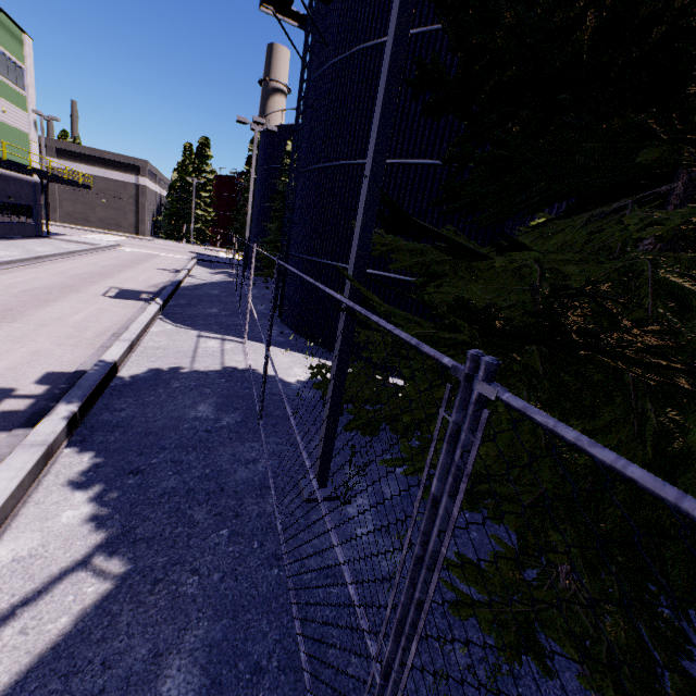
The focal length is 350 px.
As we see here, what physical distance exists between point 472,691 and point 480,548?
175 cm

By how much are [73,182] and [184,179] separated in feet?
110

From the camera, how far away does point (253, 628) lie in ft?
10.5

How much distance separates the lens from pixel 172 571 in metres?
3.64

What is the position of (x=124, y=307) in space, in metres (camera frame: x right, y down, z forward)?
(-8.69, -1.59, 13.54)

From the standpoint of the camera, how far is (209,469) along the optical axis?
5.30m

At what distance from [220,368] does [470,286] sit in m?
6.97

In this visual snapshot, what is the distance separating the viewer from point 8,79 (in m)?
25.3

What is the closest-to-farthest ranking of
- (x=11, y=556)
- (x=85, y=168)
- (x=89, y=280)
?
1. (x=11, y=556)
2. (x=89, y=280)
3. (x=85, y=168)

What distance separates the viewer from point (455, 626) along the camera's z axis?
3529mm

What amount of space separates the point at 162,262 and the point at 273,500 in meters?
29.9

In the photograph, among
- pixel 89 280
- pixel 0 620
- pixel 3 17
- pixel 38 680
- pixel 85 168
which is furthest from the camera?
pixel 85 168

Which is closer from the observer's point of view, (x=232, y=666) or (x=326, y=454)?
(x=232, y=666)

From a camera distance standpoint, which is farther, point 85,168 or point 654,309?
point 85,168

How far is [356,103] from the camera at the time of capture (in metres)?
10.5

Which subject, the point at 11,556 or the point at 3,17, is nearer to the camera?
the point at 11,556

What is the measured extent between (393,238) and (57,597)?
5.73 meters

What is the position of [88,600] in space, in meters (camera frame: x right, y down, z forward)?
(-2.55, 2.48, 3.42)

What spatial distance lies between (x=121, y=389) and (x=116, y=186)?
2269 inches

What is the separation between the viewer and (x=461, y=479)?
1276mm

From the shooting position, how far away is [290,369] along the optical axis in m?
9.81

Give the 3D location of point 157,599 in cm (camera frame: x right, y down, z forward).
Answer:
(-182, 241, 333)

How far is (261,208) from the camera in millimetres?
31188
